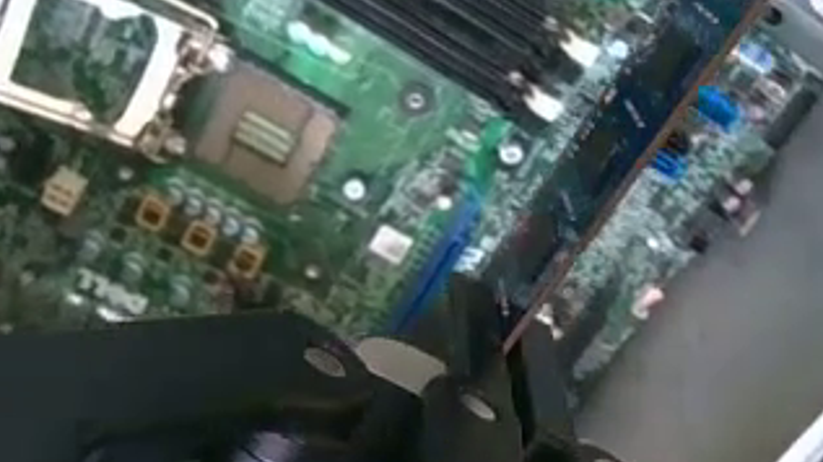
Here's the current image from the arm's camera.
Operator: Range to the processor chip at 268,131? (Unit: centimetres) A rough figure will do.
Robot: 36 centimetres
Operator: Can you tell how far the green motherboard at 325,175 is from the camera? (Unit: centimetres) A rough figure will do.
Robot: 37 centimetres
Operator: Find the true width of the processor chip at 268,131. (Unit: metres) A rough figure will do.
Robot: 0.04 metres
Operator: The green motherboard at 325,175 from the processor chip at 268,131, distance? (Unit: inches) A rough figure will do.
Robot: 1 inch
